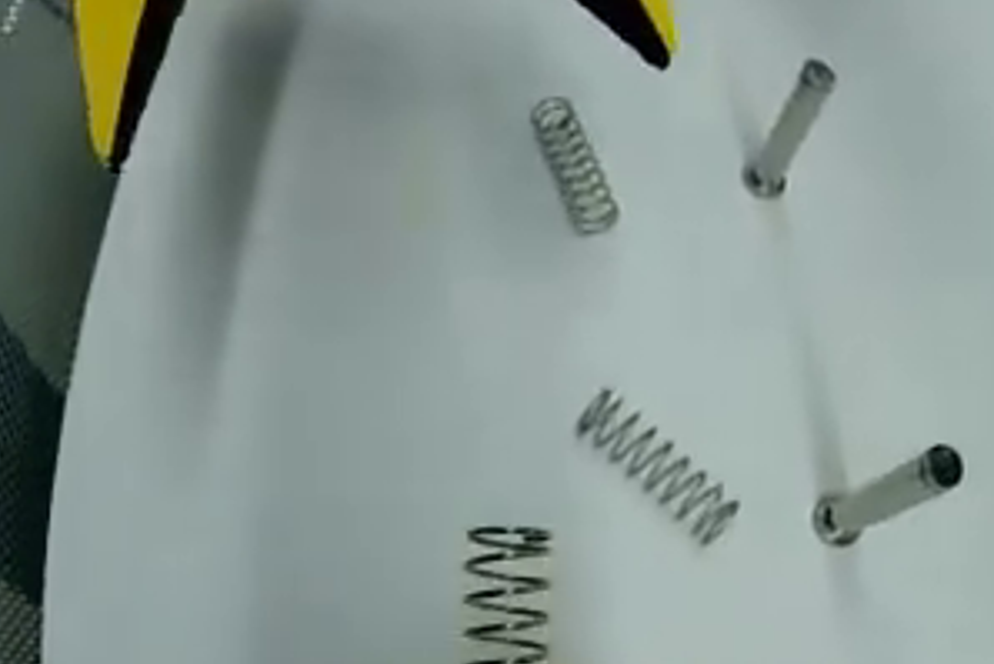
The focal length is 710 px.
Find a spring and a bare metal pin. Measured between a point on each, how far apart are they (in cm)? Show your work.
Spring: pixel (612, 425), depth ≈ 19.9 cm
Bare metal pin: pixel (812, 88), depth ≈ 18.9 cm
Offset in the image plane ≈ 12.2 cm
Depth offset = 19.9 - 18.9 = 1.0 cm
Total distance = sqrt(offset in the image plane^2 + depth offset^2) = sqrt(12.2^2 + 1.0^2) = 12.2 cm
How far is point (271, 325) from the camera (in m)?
0.211
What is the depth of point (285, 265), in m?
0.219
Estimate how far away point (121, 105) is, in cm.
12.1
